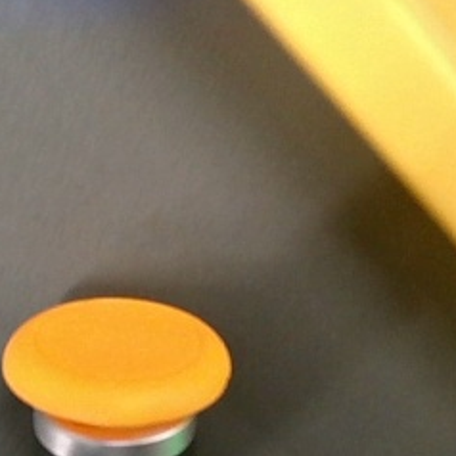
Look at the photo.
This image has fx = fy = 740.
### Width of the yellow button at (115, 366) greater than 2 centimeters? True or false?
True

